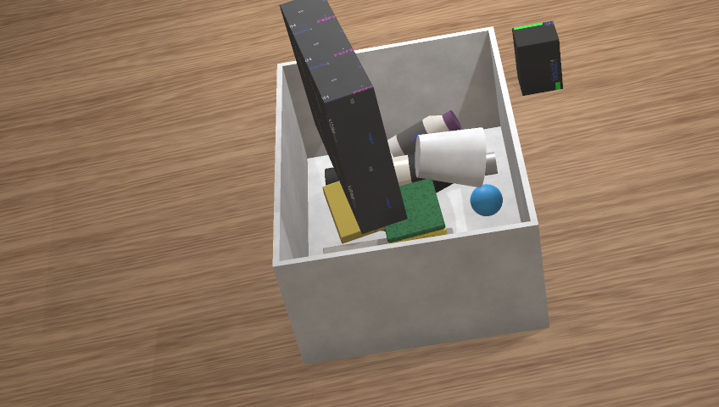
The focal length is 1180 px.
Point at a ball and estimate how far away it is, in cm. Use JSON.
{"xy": [486, 200], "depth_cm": 153.9}
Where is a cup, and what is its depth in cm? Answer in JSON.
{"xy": [452, 157], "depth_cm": 144.6}
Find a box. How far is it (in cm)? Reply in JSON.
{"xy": [345, 113], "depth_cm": 130.4}
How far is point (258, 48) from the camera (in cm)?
197.6
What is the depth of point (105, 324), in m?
1.55
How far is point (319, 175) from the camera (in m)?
1.69
